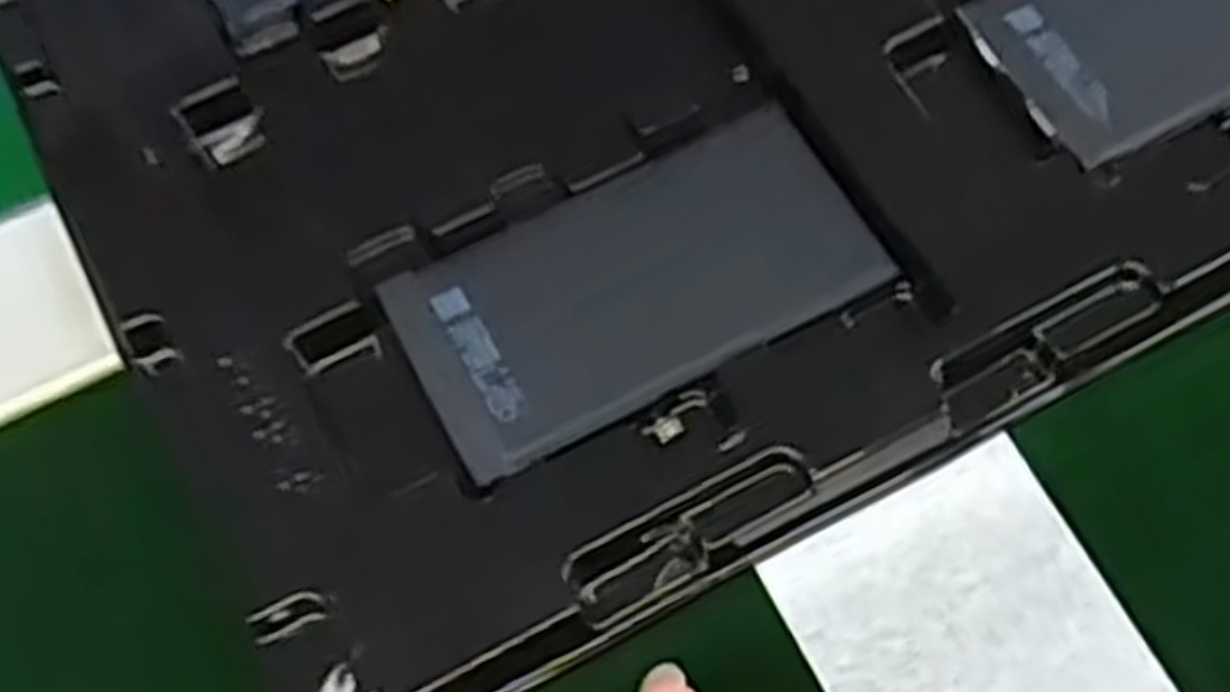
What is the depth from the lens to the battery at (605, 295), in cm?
23.3
